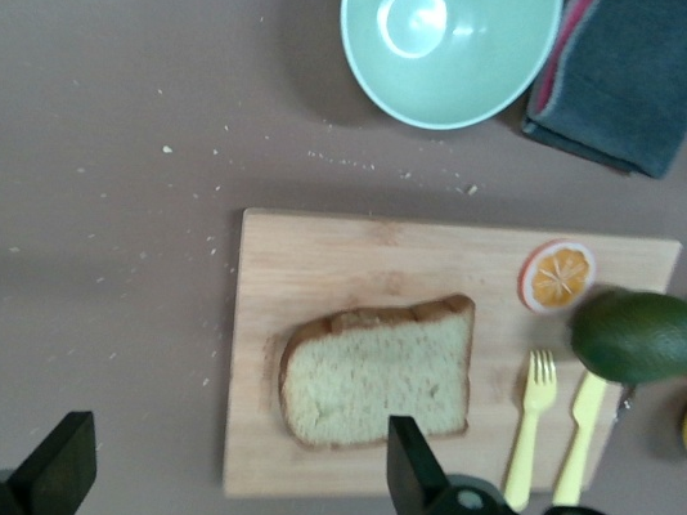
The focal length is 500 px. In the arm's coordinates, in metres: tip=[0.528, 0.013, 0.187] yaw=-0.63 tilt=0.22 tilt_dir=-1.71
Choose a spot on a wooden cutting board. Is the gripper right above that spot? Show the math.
Wooden cutting board: at (308, 268)
Spot straight below the gripper: (229, 248)
Error right in the picture ≈ 0.053 m
Error up in the picture ≈ -0.013 m
Picture right, in the arm's axes = (cos(yaw), sin(yaw)) = (cos(-0.63), sin(-0.63)) = (0.808, -0.589)
Picture up, in the arm's axes = (-sin(yaw), cos(yaw)) = (0.589, 0.808)
Move = error right · picture right + error up · picture up = 0.053 · (0.808, -0.589) + (-0.013) · (0.589, 0.808) = (0.035, -0.042) m
Goal = tip + move = (0.528, 0.013) + (0.035, -0.042) = (0.563, -0.029) m
Length of the move = √(0.035² + (-0.042)²) = 0.055 m
Lined up (within 0.02 m)? 0.055 ≥ 0.02, so no
